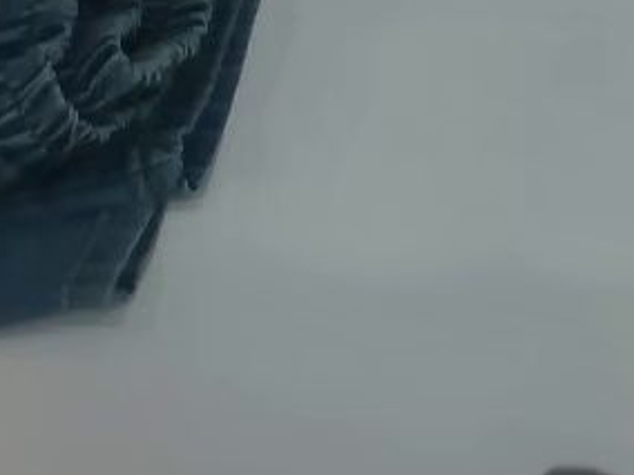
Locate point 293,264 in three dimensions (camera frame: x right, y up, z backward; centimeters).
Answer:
(-0.9, -1.0, -52.6)

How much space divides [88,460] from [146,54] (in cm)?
17.6

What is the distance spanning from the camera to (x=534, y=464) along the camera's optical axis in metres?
0.475

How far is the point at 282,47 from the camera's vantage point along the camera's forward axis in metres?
0.589

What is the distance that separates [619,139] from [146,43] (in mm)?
202

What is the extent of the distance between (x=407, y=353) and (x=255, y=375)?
0.056 m

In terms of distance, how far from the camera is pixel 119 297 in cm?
51.6

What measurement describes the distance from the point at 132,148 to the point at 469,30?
0.513ft

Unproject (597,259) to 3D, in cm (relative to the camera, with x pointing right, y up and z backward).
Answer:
(10.8, -0.9, -52.0)

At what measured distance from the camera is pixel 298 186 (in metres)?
0.547

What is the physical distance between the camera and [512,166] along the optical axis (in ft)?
1.797

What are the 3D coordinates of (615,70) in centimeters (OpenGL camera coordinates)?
(12.7, 7.1, -57.3)

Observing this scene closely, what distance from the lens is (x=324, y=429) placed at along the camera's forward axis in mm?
487

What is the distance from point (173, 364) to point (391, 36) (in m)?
0.181

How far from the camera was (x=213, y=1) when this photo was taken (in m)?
0.590

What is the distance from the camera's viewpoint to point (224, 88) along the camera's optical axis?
57.2cm

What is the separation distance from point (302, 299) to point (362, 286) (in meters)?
0.024

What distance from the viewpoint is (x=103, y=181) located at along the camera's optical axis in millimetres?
542
